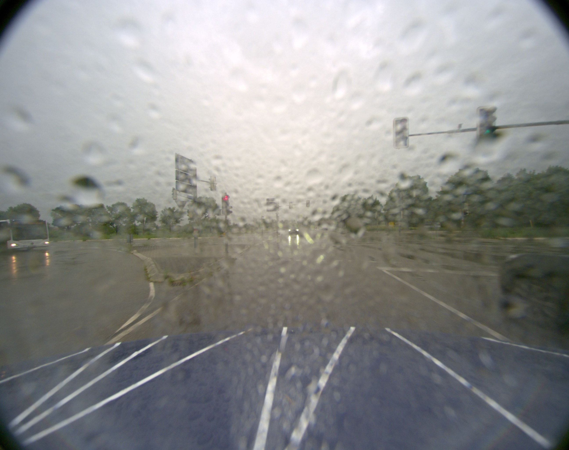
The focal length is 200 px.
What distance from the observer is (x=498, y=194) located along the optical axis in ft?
126

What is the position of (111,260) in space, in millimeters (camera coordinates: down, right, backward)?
(1859, -9635, -11072)

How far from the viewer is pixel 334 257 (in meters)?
9.75

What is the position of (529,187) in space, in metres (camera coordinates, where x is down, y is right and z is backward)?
(-6.61, 41.16, -33.69)

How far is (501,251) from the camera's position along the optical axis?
1124 centimetres

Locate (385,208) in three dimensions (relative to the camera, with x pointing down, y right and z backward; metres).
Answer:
(-4.35, 23.76, -47.68)

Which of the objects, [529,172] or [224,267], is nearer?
[224,267]

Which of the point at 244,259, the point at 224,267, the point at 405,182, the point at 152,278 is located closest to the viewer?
the point at 152,278

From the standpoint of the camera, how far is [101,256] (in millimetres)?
12946

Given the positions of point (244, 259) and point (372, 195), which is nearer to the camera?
point (244, 259)

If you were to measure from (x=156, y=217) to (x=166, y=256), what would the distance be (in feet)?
165

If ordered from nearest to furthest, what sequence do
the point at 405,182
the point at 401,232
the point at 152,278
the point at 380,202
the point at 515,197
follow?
the point at 152,278 → the point at 401,232 → the point at 515,197 → the point at 405,182 → the point at 380,202

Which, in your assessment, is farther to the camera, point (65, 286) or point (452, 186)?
point (452, 186)

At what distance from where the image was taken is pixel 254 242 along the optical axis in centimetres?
1879

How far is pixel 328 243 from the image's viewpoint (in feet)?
53.9

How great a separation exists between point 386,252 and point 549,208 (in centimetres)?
4879

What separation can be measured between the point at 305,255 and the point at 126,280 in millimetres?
7689

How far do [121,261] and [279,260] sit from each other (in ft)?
28.1

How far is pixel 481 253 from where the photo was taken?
1090 cm

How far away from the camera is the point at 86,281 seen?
6.69 m

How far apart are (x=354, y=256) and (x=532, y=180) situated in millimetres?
45269

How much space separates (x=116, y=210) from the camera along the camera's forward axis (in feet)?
174

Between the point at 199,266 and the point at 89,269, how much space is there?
6.04 meters
